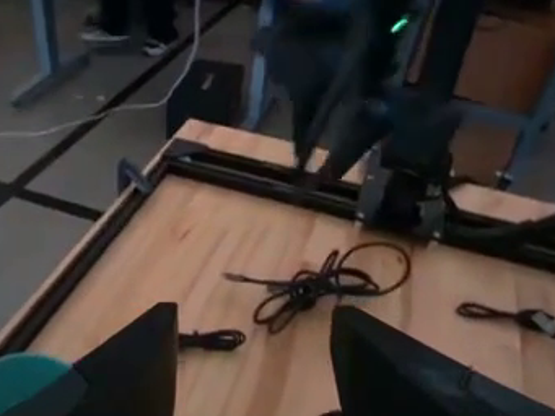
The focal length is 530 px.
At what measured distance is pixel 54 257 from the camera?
191.9cm

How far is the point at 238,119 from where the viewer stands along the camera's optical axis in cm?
276.6

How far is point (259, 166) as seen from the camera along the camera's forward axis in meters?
0.890

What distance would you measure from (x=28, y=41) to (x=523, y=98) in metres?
3.056

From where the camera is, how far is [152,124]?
283.2 centimetres

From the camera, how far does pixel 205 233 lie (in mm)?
750

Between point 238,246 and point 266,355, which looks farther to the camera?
point 238,246

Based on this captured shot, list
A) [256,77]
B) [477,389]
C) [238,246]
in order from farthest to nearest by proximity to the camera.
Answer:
[256,77]
[238,246]
[477,389]

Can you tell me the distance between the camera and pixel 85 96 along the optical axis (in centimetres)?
299.2

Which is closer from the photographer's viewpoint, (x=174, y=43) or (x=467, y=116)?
(x=467, y=116)

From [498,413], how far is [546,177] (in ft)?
10.121

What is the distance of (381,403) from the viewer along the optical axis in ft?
0.273

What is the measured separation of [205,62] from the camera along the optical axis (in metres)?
3.026

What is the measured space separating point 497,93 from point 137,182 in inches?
81.41

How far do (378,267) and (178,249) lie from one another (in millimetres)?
277

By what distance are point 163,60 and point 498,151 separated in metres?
2.140

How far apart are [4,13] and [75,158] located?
2165 mm

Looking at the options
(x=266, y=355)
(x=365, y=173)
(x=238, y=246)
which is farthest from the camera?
(x=365, y=173)

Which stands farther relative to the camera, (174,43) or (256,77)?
(174,43)

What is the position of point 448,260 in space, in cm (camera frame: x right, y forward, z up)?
(24.1, 78.2, -7.7)

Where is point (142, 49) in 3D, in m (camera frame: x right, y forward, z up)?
(-0.939, 3.618, 1.093)

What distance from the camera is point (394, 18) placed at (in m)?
0.381

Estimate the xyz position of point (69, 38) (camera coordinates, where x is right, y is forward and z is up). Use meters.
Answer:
(-1.437, 3.550, 1.172)
